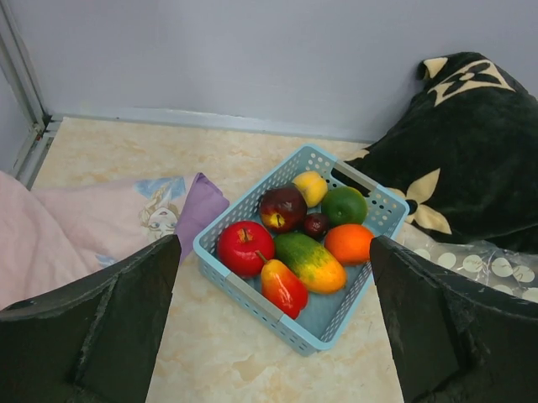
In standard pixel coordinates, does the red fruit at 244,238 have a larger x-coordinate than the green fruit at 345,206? no
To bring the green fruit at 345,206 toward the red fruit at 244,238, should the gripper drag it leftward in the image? yes
